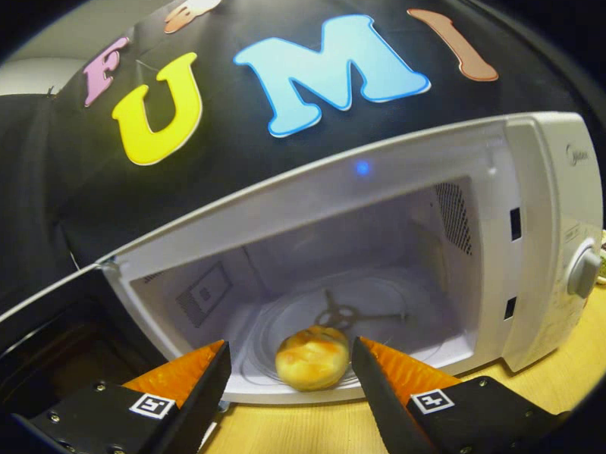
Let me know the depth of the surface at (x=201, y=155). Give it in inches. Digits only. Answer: 19.8
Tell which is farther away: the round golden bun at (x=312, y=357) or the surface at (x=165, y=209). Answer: surface at (x=165, y=209)
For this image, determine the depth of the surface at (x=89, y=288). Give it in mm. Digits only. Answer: 131
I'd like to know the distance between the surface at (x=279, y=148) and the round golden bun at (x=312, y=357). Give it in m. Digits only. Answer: 0.434
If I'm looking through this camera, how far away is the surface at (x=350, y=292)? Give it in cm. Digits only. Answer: 32.4
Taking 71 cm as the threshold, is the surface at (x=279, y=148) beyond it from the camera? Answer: No.
